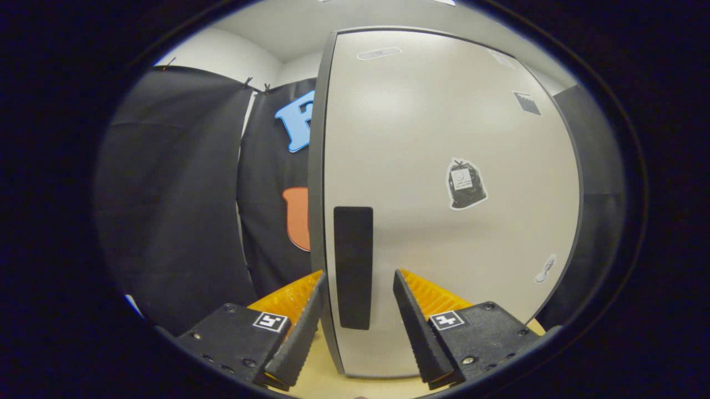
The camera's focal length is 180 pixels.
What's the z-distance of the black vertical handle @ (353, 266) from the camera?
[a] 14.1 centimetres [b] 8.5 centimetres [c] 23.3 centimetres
[a] 14.1 centimetres
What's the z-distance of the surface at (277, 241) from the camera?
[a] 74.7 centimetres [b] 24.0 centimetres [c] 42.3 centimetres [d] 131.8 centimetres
[a] 74.7 centimetres
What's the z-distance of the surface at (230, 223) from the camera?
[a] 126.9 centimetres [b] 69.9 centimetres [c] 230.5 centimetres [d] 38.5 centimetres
[b] 69.9 centimetres
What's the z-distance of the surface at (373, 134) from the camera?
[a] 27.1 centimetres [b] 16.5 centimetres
[b] 16.5 centimetres
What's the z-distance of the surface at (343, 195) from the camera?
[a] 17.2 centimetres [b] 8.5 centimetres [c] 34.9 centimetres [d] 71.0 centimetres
[a] 17.2 centimetres
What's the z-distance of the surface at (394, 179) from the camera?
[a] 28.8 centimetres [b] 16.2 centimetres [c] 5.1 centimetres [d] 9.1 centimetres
[b] 16.2 centimetres
